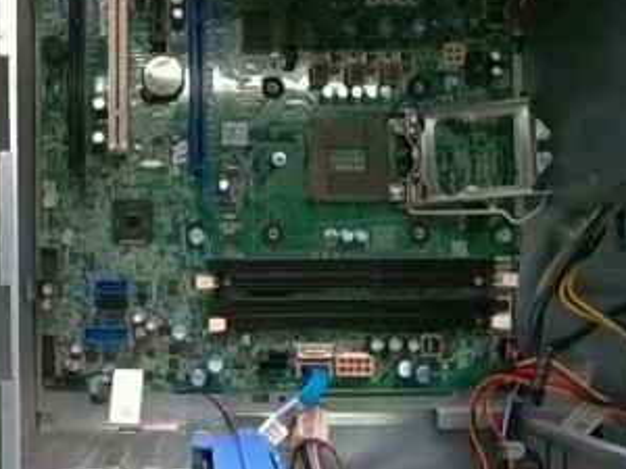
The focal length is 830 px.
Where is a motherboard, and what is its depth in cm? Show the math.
Position in the image: (293, 155)
Opposite edges: (40, 157), (543, 157)
Span in pixels = 543 - 40 = 503 px
True span ~ 24.8 cm
Distance from the camera = focal length * true span / span in pixels = 830 * 24.8 / 503 = 40.9 cm
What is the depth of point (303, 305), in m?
0.42
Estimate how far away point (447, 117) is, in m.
0.41
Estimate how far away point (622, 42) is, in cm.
32.9
